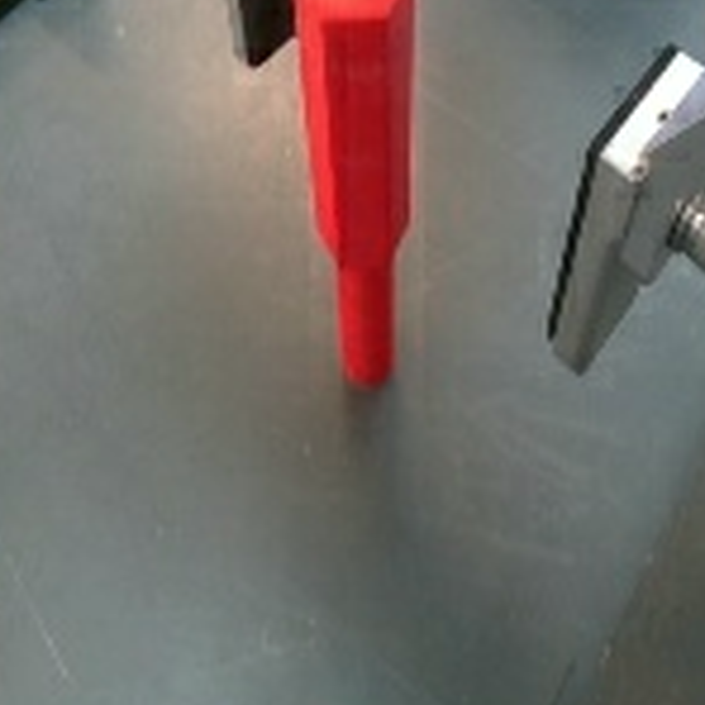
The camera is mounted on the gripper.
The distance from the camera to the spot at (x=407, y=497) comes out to 0.198 m.
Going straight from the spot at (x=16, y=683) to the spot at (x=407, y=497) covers 0.101 m.
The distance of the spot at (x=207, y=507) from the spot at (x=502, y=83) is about 0.150 m.
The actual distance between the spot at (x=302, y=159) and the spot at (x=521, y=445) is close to 0.103 m.
